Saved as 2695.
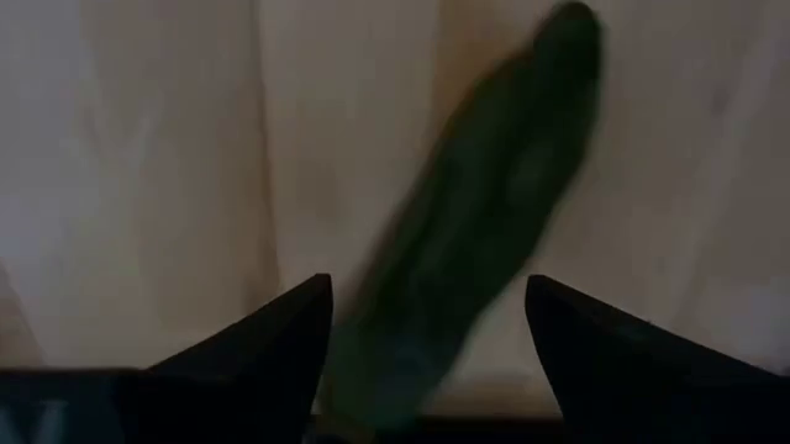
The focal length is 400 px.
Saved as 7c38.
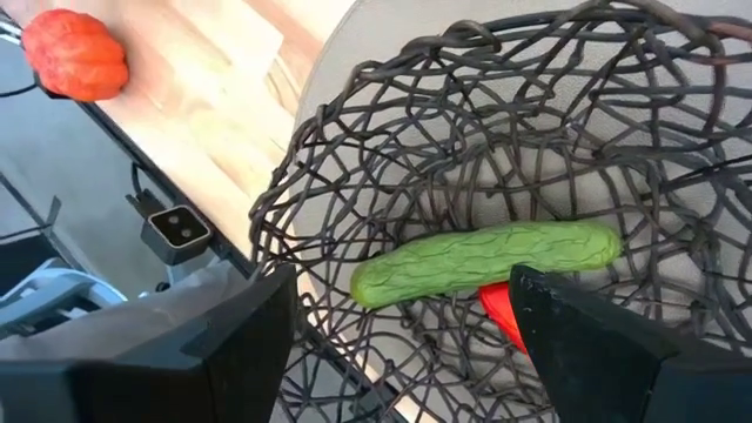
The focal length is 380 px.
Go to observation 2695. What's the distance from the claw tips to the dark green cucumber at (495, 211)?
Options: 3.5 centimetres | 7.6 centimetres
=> 3.5 centimetres
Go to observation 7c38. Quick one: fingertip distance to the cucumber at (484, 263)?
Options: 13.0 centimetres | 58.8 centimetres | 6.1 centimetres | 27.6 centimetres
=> 13.0 centimetres
